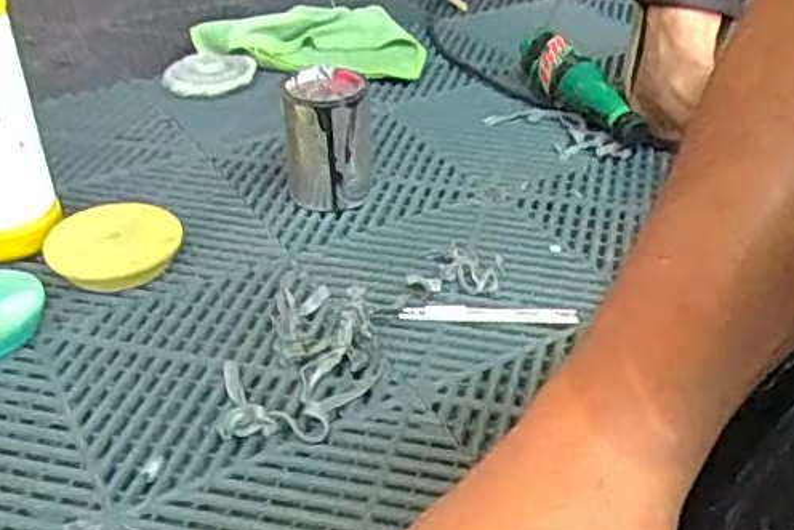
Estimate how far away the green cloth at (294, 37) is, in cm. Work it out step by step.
Opposite edges: (190, 36), (425, 48)
True span ≈ 27.6 cm
Span in the image = √((425 − 190)² + (48 − 36)²) = 235 px
Focal length ≈ 900 px
Depth = focal length × true span / span in the image = 900 × 27.6 / 235 = 105.7 cm
